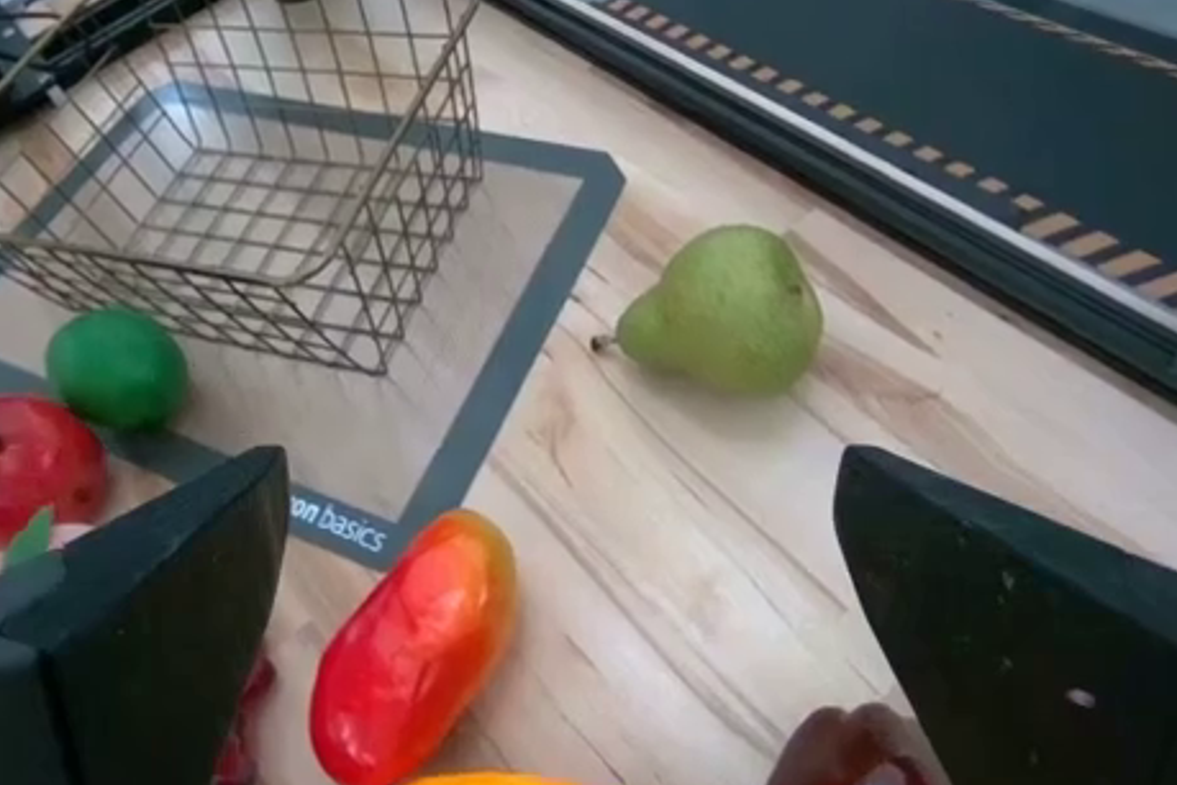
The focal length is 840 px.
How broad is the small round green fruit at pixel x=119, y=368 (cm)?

7.4

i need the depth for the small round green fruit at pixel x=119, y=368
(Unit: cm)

43.4

